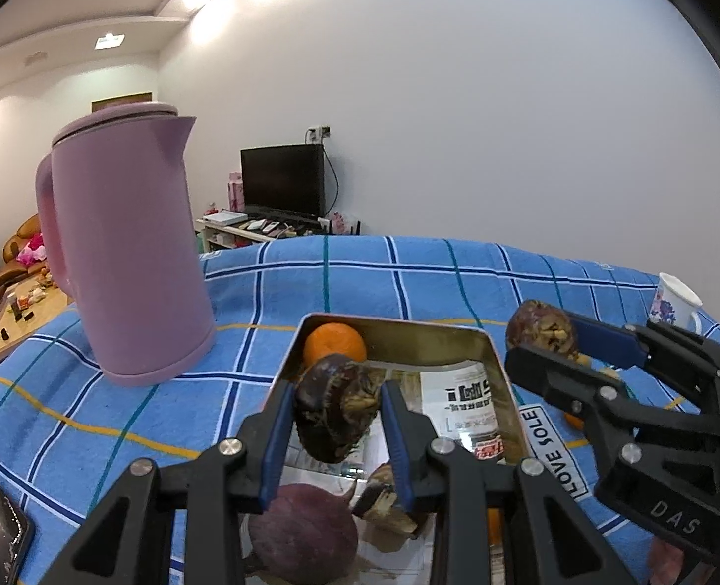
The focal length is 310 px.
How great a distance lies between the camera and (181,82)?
7.662ft

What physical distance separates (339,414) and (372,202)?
1633 millimetres

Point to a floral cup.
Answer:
(675, 302)

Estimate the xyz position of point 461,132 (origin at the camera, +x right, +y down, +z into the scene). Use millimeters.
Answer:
(482, -750, 1225)

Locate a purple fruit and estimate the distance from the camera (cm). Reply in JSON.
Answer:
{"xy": [304, 539], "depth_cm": 8.5}

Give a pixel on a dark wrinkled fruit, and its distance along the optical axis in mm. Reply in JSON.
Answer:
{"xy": [338, 411], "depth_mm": 105}

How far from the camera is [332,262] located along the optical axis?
0.34 m

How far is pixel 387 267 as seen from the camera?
34.4 centimetres

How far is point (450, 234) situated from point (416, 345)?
4.312 ft

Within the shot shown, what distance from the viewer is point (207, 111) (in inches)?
87.50

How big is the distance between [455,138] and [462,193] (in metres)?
0.27

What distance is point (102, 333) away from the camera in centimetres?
18.2

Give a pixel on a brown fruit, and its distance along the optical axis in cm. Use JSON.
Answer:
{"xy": [385, 501], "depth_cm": 11.2}

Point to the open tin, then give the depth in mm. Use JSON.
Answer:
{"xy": [397, 324], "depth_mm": 235}

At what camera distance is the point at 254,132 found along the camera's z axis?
6.467ft

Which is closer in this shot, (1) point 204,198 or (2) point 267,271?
(2) point 267,271

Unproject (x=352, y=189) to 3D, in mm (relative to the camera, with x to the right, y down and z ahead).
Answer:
(-40, -597, 1683)

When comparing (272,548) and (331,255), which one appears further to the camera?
(331,255)

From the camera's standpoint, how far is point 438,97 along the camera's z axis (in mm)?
1211

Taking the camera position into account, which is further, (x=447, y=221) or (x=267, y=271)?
(x=447, y=221)

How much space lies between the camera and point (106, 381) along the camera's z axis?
0.20 m

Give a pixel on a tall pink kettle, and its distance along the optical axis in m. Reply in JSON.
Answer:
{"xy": [132, 250], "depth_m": 0.173}

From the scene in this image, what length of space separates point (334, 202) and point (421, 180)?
585 millimetres
